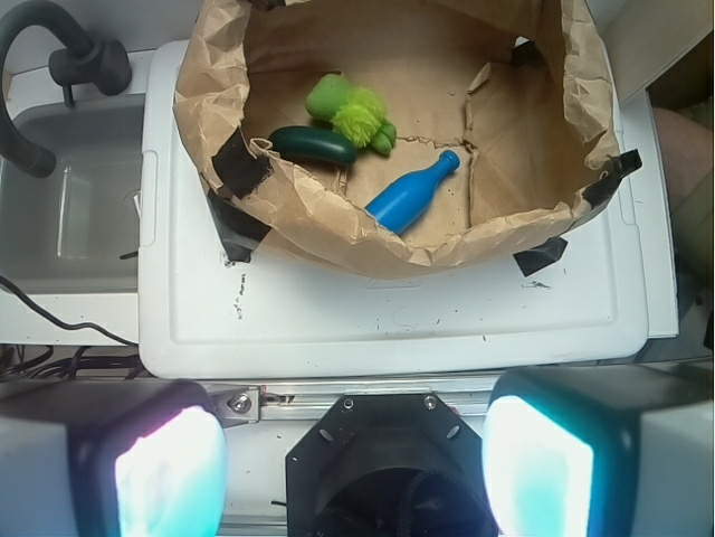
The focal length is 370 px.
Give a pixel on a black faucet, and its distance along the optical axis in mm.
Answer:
(67, 67), 292 mm

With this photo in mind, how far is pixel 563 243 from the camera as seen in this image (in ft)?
0.856

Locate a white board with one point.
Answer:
(390, 314)

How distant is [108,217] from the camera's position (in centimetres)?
34.0

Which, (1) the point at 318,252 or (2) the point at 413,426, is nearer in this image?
(1) the point at 318,252

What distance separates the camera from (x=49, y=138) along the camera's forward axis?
342 millimetres

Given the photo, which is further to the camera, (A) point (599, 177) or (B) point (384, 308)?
(B) point (384, 308)

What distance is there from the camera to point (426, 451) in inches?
9.60

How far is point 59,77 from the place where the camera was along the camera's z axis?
11.78 inches

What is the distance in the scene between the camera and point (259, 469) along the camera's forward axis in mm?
281

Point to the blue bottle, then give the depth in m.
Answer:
[409, 194], 0.271 m

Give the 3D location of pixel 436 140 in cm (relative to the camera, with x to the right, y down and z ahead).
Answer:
(7.9, -11.0, 30.0)

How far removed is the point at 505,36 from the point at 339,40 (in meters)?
0.136

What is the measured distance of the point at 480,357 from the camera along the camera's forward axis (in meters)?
0.278

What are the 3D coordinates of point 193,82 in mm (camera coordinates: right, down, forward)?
(-84, -110, 206)

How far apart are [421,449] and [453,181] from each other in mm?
203

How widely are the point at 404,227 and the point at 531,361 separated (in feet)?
0.464

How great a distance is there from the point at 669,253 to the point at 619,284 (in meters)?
0.059

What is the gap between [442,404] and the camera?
263 millimetres
